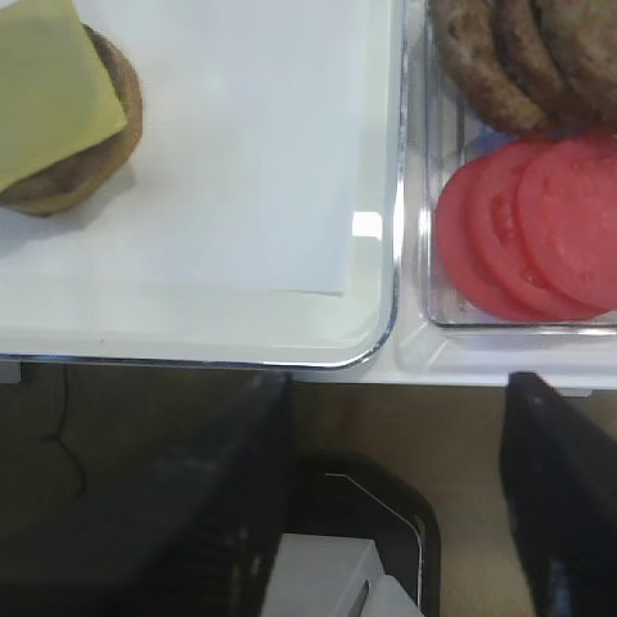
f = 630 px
[request] From the fingertips, how far forward (along the gripper axis) is the cheese near <37, 98>, in mm? Reply in plain English.
[reply] About 180 millimeters, forward only.
[request] Sideways, where's the cheese near <37, 98> compared to the fingertips, in mm? Reply in plain English.
[reply] Looks like 155 millimeters left.
[request] Along the gripper's own up/down axis, how far is the cheese near <37, 98> from the gripper's pointing line, in mm? Reply in plain English.
[reply] About 44 millimeters up.
